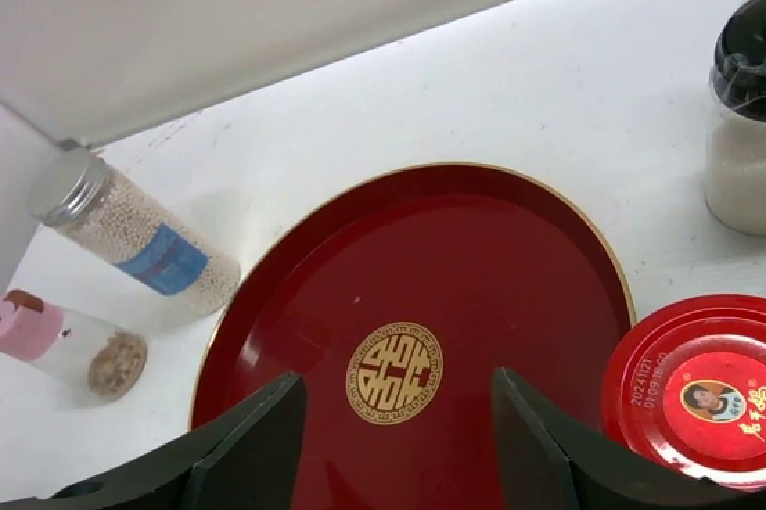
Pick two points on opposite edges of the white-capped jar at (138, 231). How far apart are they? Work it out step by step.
Physical size ~ 5.6 cm
Edges: (116, 267), (157, 202)
Size in the image = sqrt((157 - 116)**2 + (267 - 202)**2) = 77 px
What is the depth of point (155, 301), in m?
0.51
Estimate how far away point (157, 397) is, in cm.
44.8
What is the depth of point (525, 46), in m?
0.45
